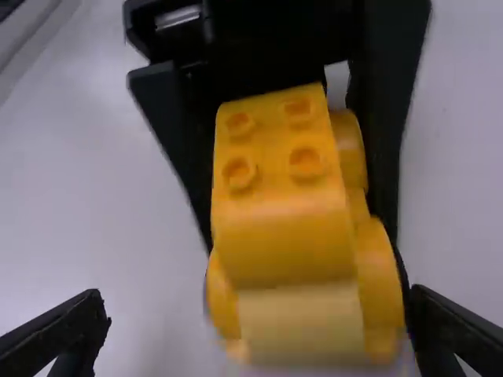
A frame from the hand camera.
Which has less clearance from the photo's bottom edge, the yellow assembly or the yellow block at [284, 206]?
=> The yellow assembly.
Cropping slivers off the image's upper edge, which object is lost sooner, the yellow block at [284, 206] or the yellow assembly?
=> The yellow block.
